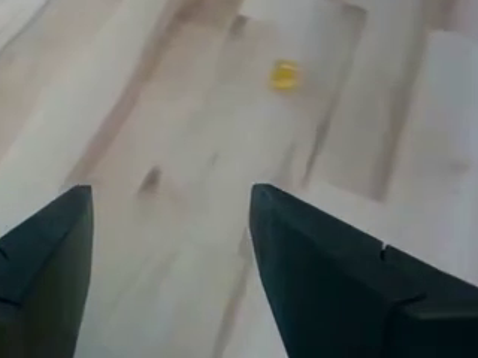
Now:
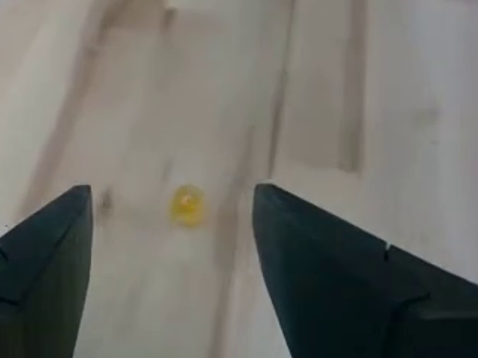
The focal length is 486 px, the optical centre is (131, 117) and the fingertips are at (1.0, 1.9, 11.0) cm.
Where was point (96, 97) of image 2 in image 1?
[159, 83]
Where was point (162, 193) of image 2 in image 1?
[204, 181]
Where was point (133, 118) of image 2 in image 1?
[190, 110]
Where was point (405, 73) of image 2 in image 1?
[445, 125]
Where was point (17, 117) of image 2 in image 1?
[84, 85]
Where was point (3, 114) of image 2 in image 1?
[72, 79]
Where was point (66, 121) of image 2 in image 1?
[128, 99]
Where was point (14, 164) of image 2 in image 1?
[74, 129]
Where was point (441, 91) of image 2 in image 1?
[475, 148]
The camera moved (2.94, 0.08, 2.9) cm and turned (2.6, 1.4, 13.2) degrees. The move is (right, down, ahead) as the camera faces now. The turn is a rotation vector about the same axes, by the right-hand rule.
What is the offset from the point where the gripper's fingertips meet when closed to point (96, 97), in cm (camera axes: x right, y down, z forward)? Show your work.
Match in image 1: (159, 83)
Lens distortion: small
With the camera's turn undone = (159, 83) rotated by (-2.6, -1.4, -13.2) degrees = (141, 101)
Shift in x = 141 − 96 = 45 px
Pixels from centre = 141 − 131 = 10 px
Depth = (focal length × move right − pixels from centre × move ahead) / shift = (486 × 2.94 − 10 × 2.9) / 45 = (1428.84 − 29) / 45 = 1399.84 / 45 = 31.1 cm
Right of the camera = (x − centre x) × depth / focal length = (96 − 131) × 31.1 / 486 = -2.2 cm
Down from the camera = (y − centre y) × depth / focal length = (97 − 117) × 31.1 / 486 = -1.3 cm
Offset = (right, down, depth) − fingertips = (-2.2, -1.3, 31.1) − (1.0, 1.9, 11.0) = (-3.2, -3.2, 20.1) cm
Between the fingers? no
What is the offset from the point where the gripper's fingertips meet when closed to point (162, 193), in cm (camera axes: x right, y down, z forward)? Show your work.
Match in image 1: (204, 181)
Lens distortion: small
With the camera's turn undone = (204, 181) rotated by (-2.6, -1.4, -13.2) degrees = (208, 186)
Shift in x = 208 − 162 = 46 px
Pixels from centre = 208 − 131 = 77 px
Depth = (focal length × move right − pixels from centre × move ahead) / shift = (486 × 2.94 − 77 × 2.9) / 46 = (1428.84 − 223.3) / 46 = 1205.54 / 46 = 26.2 cm
Right of the camera = (x − centre x) × depth / focal length = (162 − 131) × 26.2 / 486 = 1.7 cm
Down from the camera = (y − centre y) × depth / focal length = (193 − 117) × 26.2 / 486 = 4.1 cm
Offset = (right, down, depth) − fingertips = (1.7, 4.1, 26.2) − (1.0, 1.9, 11.0) = (0.7, 2.2, 15.2) cm
Between the fingers? no
